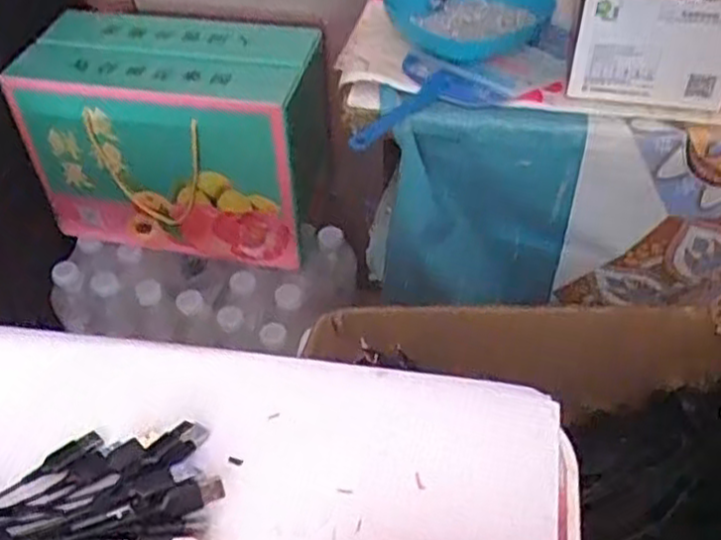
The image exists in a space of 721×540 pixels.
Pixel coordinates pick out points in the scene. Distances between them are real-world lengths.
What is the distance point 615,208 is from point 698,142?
0.313 ft

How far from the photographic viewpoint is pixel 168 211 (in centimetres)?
89.1

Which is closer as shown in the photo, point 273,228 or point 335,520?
point 335,520

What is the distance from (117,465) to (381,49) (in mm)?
401

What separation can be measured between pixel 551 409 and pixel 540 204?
0.28m

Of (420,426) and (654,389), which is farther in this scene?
(654,389)

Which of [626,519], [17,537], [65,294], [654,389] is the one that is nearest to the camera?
[17,537]

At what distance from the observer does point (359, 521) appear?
418 millimetres

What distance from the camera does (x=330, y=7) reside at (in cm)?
79.4

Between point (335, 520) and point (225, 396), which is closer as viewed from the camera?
point (335, 520)

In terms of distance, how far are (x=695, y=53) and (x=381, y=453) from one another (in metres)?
0.44

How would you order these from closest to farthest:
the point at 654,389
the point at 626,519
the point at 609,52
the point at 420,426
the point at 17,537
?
the point at 17,537 → the point at 420,426 → the point at 609,52 → the point at 626,519 → the point at 654,389

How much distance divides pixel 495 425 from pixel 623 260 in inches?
12.77

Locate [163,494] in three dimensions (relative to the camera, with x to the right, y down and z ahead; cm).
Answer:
(-10.5, 11.9, 40.6)

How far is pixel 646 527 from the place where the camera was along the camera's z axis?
693mm

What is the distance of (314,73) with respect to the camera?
905mm

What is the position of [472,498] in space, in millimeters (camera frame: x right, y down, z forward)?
(61, 125, 423)

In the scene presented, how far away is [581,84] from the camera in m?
0.65

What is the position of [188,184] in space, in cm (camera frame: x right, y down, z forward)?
(-19.1, -9.5, 85.3)

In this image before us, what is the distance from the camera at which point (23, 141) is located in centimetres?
86.9

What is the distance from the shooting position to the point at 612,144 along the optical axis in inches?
23.98

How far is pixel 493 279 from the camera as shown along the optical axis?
79.7 cm

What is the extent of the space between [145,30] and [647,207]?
0.56 meters
